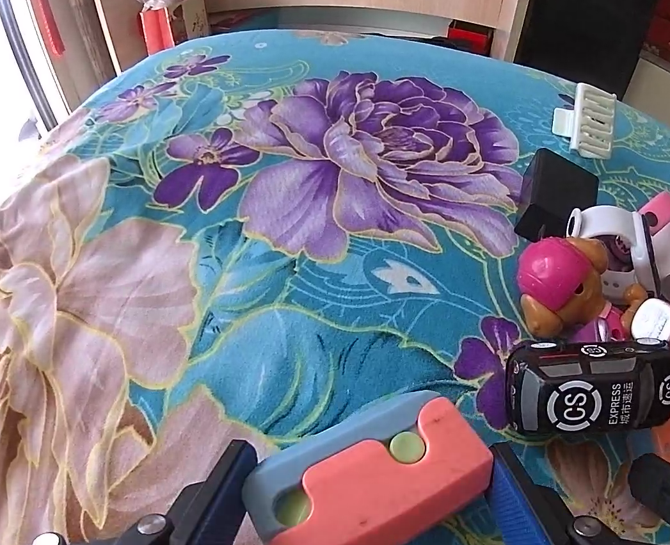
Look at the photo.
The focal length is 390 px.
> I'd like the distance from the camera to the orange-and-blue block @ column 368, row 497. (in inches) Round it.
About 4 in from the camera.
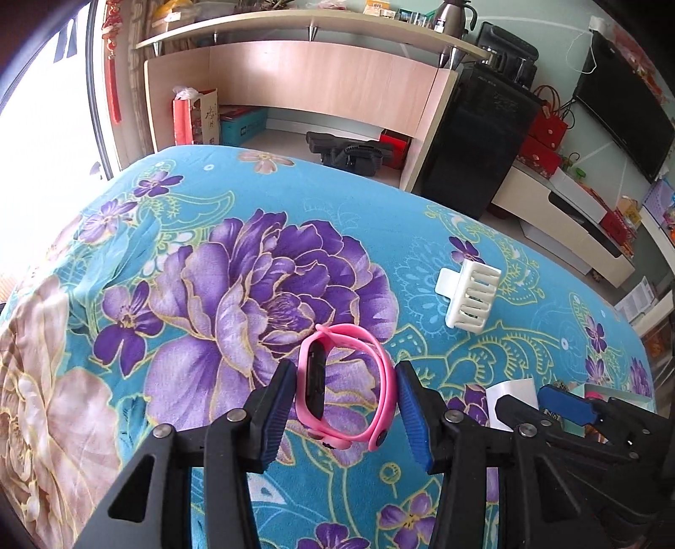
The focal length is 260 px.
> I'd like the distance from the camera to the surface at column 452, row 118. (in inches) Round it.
About 31 in from the camera.
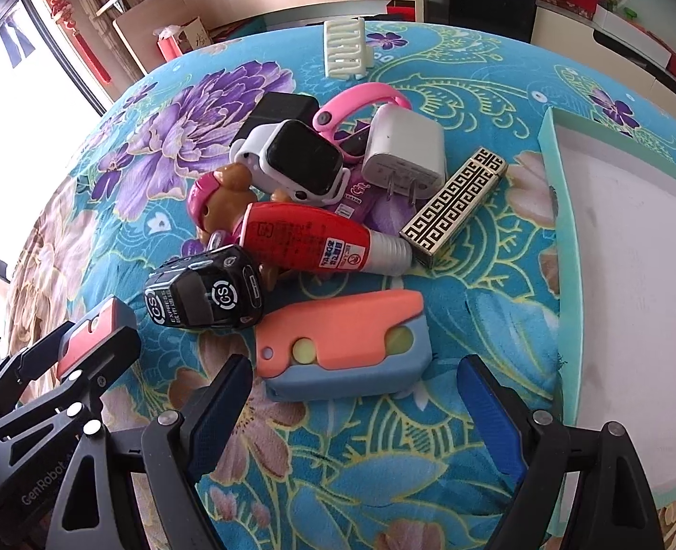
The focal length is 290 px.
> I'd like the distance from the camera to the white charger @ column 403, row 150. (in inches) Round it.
About 5 in from the camera.
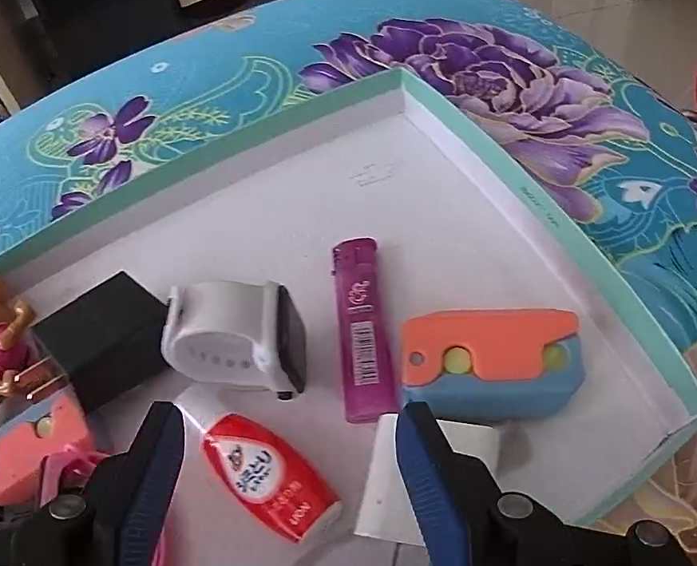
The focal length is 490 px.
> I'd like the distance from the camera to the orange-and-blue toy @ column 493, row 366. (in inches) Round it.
About 7 in from the camera.
